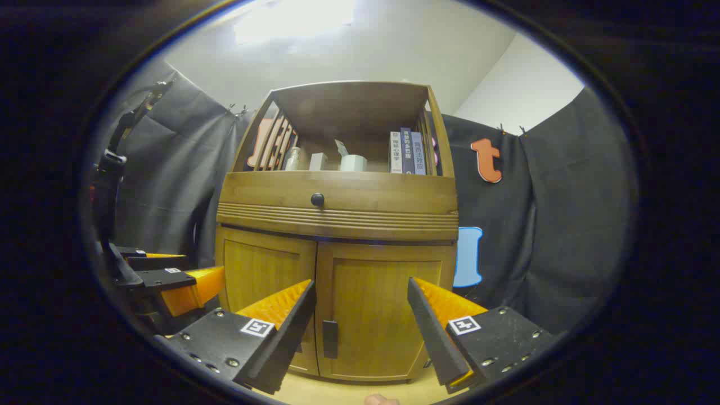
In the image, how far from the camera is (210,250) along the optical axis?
1.893 ft

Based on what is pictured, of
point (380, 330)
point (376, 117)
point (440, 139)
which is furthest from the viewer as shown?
point (376, 117)

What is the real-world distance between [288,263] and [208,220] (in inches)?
24.13

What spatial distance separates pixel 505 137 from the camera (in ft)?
2.43

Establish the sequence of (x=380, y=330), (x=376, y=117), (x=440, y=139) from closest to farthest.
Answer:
(x=380, y=330), (x=440, y=139), (x=376, y=117)

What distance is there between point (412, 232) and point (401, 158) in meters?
0.32

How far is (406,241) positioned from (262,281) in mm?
320

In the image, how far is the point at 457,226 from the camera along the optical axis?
30.7cm

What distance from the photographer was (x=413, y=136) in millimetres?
560

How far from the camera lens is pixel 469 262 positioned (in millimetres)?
661

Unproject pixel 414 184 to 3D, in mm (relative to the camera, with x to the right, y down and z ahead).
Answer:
(102, -47, 328)

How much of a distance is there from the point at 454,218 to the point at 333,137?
24.20 inches

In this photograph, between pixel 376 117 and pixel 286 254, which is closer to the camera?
pixel 286 254

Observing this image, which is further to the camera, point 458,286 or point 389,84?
point 458,286

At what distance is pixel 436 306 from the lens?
95mm

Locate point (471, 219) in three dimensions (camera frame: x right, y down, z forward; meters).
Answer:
(0.501, 0.066, 0.705)

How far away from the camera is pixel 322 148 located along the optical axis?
2.248 ft

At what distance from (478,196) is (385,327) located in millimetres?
748

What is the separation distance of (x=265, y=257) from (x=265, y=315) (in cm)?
29.5

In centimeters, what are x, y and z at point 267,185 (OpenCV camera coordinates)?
(-19.8, -5.2, 34.3)

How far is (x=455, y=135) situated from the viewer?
795mm

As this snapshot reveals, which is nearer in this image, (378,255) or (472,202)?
(378,255)

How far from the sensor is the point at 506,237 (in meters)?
0.65
